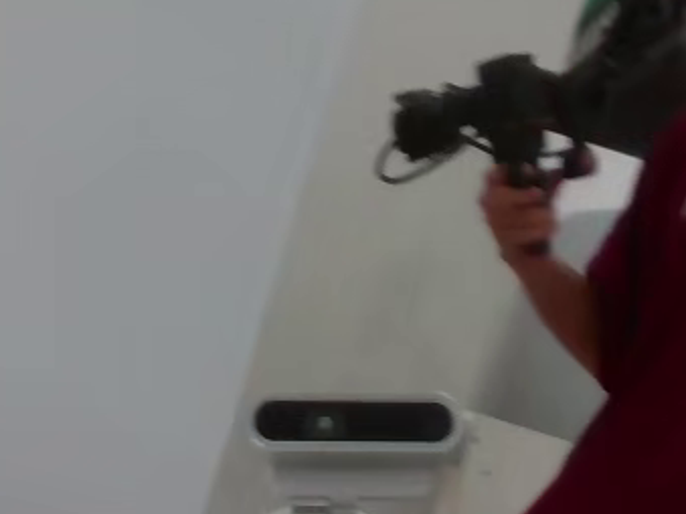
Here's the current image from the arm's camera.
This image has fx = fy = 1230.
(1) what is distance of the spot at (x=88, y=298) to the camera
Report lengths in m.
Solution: 0.86 m
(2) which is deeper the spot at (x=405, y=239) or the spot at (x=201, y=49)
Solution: The spot at (x=405, y=239)
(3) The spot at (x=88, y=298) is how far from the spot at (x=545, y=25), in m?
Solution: 1.41 m
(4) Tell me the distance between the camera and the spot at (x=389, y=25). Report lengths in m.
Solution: 2.06 m
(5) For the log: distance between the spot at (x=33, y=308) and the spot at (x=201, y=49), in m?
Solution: 0.22 m
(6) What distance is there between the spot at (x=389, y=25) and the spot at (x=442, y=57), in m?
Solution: 0.10 m
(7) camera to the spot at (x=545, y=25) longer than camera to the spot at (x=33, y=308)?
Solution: Yes
